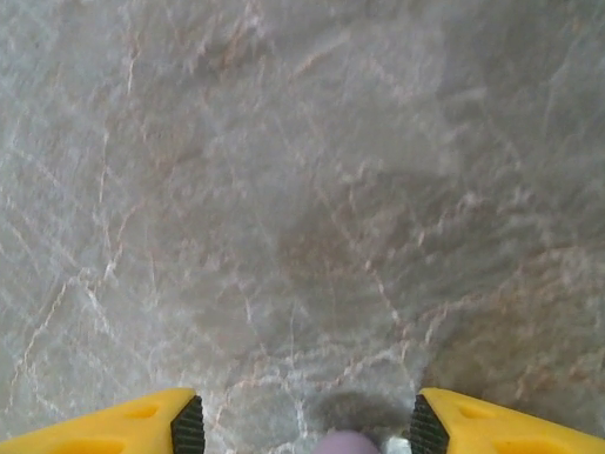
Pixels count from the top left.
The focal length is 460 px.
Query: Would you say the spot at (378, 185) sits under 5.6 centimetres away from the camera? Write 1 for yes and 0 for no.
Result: 0
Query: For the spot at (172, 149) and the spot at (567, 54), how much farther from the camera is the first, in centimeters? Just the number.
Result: 3.3
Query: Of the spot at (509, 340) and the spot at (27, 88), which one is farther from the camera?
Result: spot at (27, 88)
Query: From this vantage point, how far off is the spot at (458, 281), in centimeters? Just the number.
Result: 8.1
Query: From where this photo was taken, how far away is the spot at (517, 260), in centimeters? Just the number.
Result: 7.6
